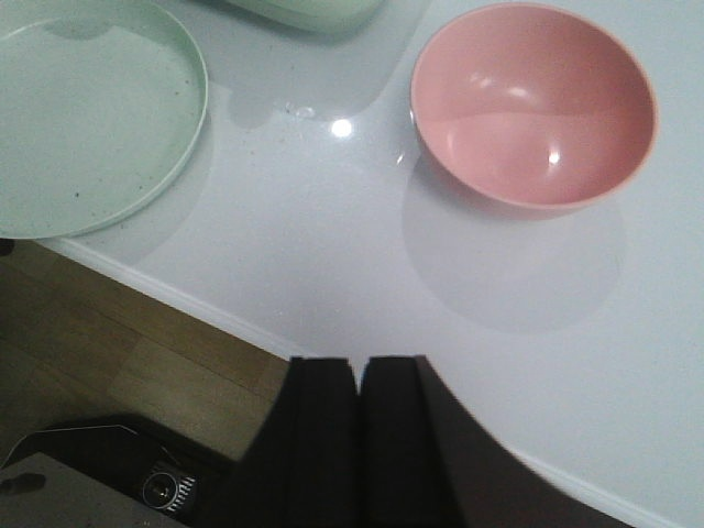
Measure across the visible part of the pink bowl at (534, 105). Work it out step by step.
Actual size ≈ 13.0 cm
Edge pixels: (411, 81), (654, 130)
Size in pixels = sqrt((654 - 411)^2 + (130 - 81)^2) = 248 px
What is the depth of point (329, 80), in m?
0.37
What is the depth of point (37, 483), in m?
0.79
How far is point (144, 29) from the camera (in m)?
0.37
